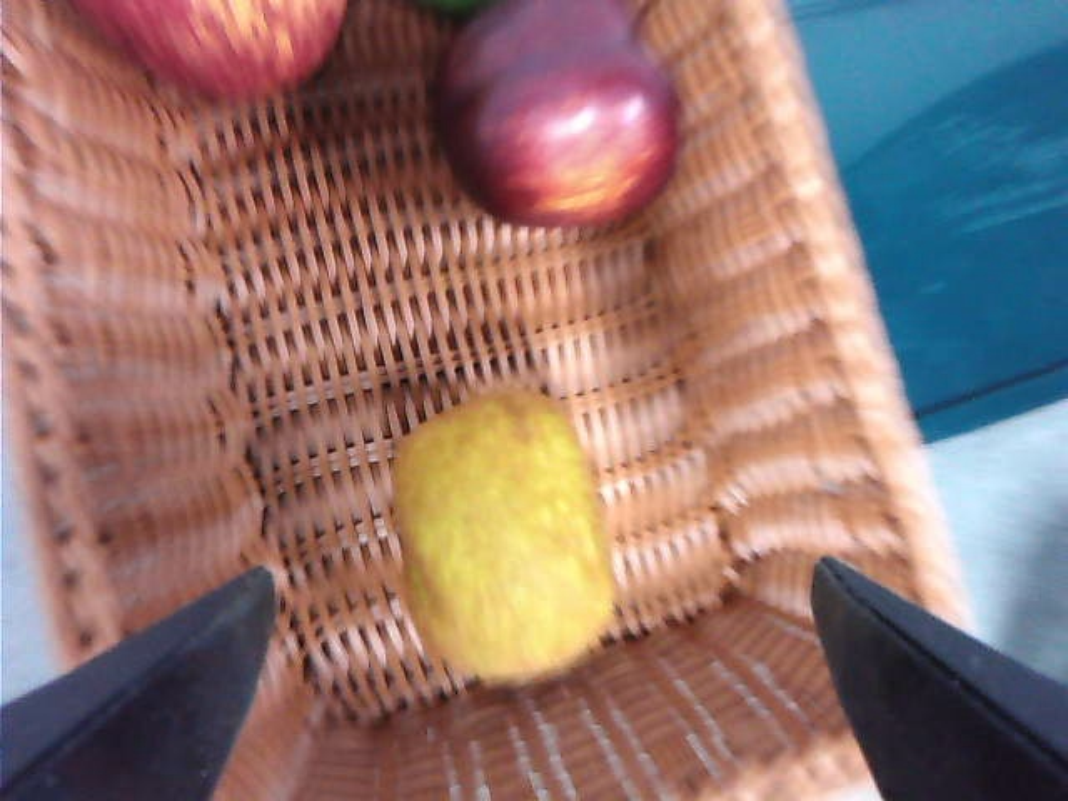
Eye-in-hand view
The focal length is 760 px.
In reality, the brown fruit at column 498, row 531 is five centimetres wide.
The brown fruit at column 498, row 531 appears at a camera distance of seventeen centimetres.
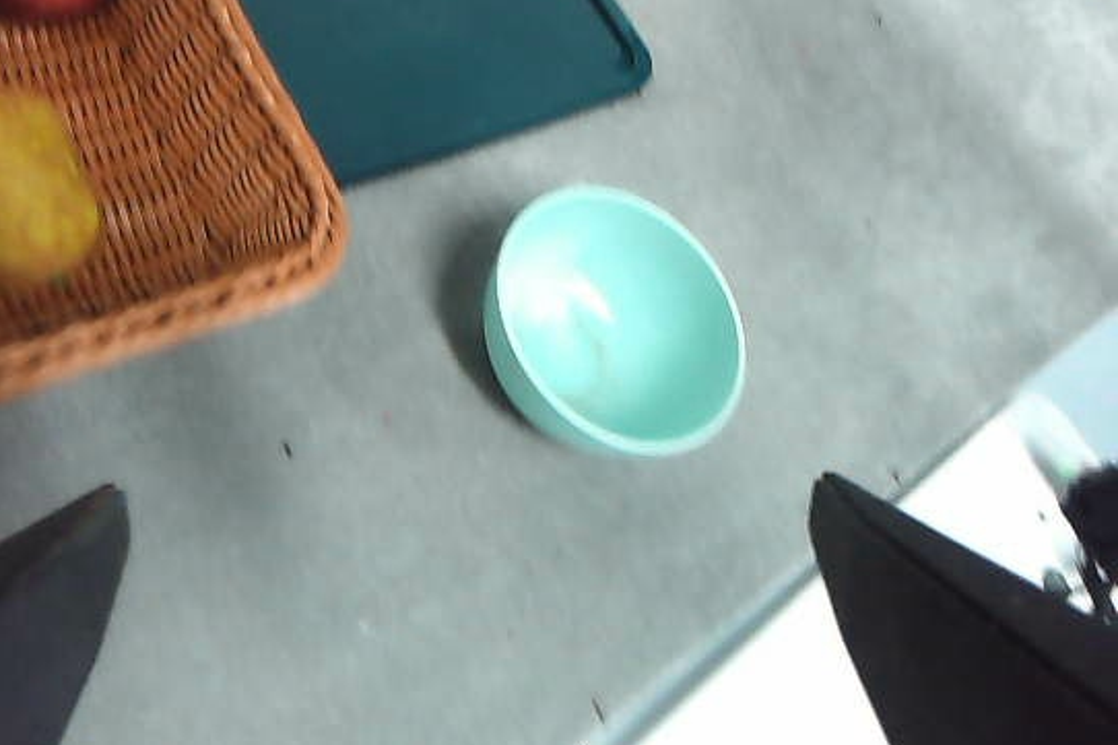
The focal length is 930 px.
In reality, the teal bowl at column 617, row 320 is twelve centimetres wide.
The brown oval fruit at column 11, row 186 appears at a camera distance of thirty-one centimetres.
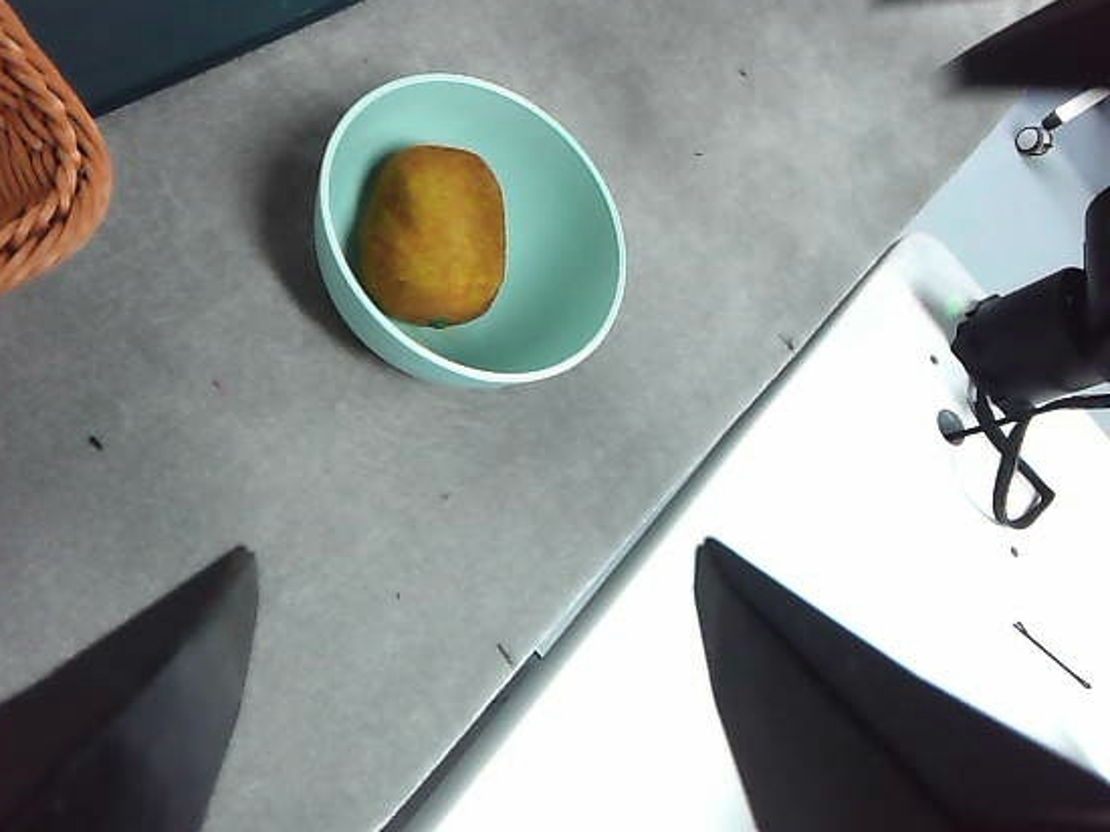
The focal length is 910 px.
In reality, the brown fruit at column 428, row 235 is six centimetres wide.
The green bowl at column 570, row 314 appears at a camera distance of thirty-five centimetres.
